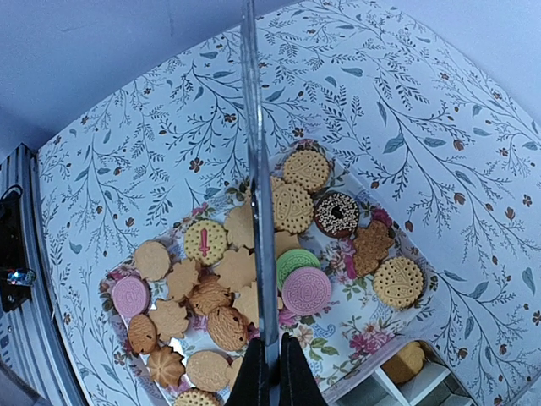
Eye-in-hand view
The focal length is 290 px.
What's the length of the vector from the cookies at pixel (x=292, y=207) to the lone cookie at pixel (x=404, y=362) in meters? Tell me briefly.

Roughly 0.175 meters in a straight line.

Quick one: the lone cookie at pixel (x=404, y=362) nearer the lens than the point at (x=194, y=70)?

yes

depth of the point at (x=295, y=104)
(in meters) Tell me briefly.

Looks like 0.349 meters.

